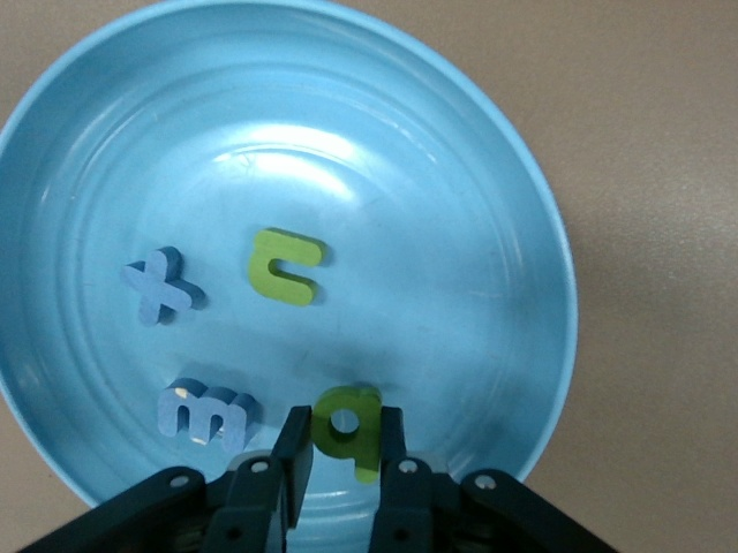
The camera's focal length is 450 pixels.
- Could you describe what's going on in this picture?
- A round blue plate sits on a tan surface with several small letter-shaped pieces on it, some blue and some green. A black gripper reaches in from the bottom edge, with its two jaws on either side of one of the green pieces.
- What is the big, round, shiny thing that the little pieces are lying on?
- A blue plate
- How far do you reckon the blue plate at (496, 186) is from the green lowercase letter at (347, 427)? (in centimeters) A rough figure will do. Answer in a sentence.
- Between the blue plate at (496, 186) and the green lowercase letter at (347, 427), the distance is 10 cm.
- How far away does the green lowercase letter at (347, 427) sit from the point where this was shot? (in centimeters) A rough figure will do. Answer in a sentence.
- Seen from the camera, the green lowercase letter at (347, 427) lies at a depth of 16 cm.
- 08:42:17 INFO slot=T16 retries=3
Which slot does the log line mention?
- T16
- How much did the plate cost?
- The photo can't tell me that.
